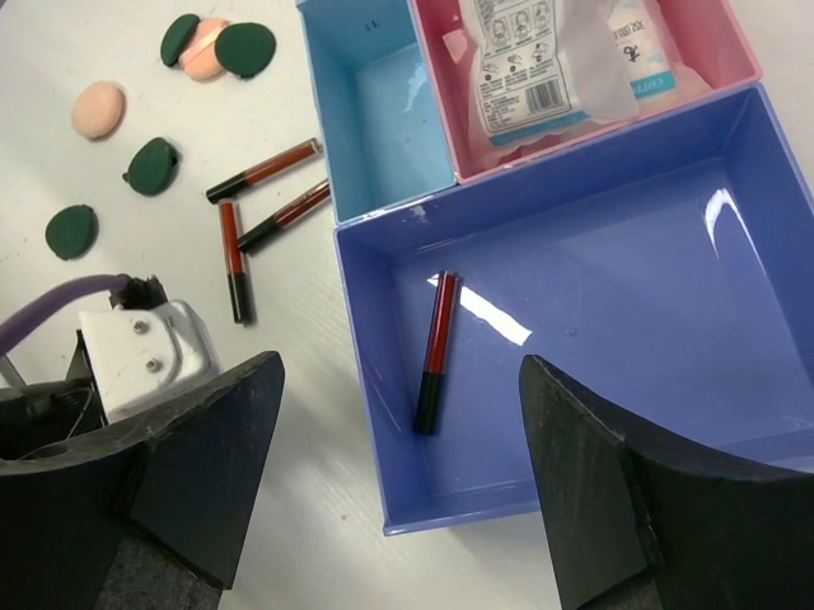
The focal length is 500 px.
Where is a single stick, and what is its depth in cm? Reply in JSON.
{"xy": [434, 353], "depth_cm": 31.3}
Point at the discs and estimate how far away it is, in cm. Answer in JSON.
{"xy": [244, 50], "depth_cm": 42.8}
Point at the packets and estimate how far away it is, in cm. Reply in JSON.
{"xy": [546, 57], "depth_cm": 24.7}
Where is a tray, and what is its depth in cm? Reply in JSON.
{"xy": [637, 317], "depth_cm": 28.7}
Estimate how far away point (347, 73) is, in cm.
38.1
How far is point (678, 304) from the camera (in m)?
0.282
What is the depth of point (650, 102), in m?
0.269
